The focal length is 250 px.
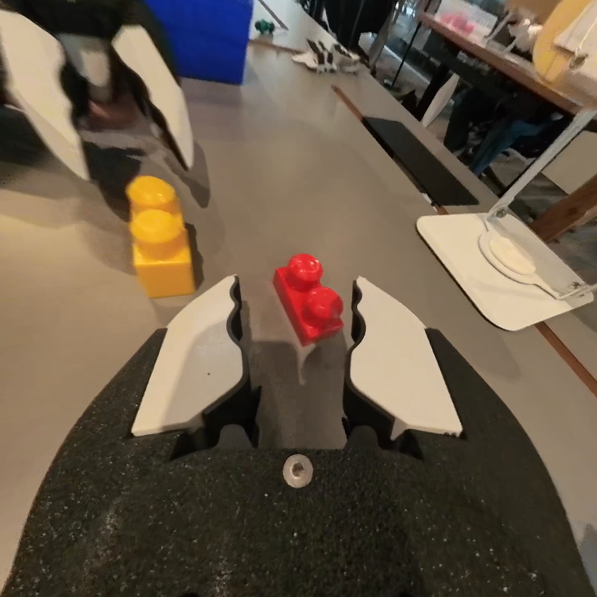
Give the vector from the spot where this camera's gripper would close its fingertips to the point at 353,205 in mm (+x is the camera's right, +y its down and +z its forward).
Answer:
(68, -105, 167)

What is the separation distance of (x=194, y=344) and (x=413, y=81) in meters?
5.044

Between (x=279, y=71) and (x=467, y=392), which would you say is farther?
(x=279, y=71)

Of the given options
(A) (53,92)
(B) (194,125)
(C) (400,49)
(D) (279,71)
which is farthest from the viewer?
(C) (400,49)

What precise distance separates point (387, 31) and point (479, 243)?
3382mm

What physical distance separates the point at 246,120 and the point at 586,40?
0.362m

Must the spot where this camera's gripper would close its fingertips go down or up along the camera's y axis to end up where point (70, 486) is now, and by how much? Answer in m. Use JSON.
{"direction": "down", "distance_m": 0.047}

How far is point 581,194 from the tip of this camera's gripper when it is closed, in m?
2.511

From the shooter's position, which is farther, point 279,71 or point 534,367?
point 279,71

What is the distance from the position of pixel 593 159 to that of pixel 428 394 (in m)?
3.985

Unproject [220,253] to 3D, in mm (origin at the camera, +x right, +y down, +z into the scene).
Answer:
(-68, -39, 218)

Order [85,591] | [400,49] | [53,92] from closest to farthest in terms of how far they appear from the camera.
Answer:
[85,591] < [53,92] < [400,49]

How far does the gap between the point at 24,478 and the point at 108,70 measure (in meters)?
0.263

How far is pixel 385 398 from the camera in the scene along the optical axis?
0.066m

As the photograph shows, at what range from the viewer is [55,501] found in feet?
0.156

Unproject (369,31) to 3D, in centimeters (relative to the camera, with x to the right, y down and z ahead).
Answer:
(74.0, -276.4, 259.7)

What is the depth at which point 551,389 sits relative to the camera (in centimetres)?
23.0

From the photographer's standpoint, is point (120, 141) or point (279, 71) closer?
point (120, 141)

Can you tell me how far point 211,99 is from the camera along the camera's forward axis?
363 millimetres

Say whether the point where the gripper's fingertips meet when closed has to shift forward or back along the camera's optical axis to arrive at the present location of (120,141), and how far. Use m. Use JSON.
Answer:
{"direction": "forward", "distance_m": 0.120}

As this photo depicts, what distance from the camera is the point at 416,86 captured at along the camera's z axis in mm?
3550

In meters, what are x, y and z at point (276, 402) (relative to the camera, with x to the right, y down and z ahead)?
(-0.014, 0.069, 0.165)

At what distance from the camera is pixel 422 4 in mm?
3192

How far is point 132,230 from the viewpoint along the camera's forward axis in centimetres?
14.2

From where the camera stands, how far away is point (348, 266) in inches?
9.82

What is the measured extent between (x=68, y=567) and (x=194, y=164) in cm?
31.1

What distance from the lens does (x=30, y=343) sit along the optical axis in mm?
147
